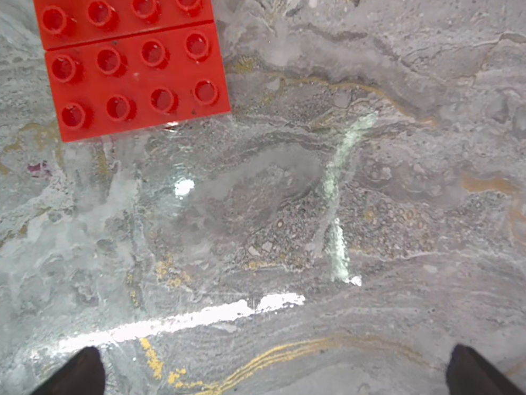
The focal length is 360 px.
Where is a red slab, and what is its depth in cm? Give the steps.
Position in the image: (150, 79)
Edge pixels: (53, 97), (222, 66)
Size in pixels = √((222 − 53)² + (97 − 66)²) = 172 px
Real size ≈ 6.3 cm
Depth = focal length × real size / size in pixels = 360 × 6.3 / 172 = 13.2 cm
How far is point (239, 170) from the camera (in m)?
0.176
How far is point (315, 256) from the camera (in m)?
0.181
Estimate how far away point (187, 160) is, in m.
0.174
